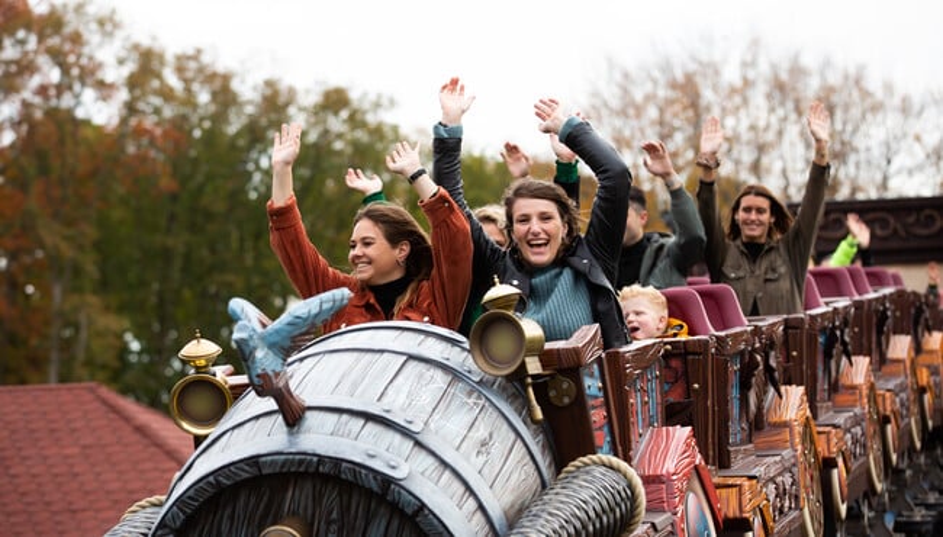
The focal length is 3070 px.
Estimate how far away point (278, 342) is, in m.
7.24
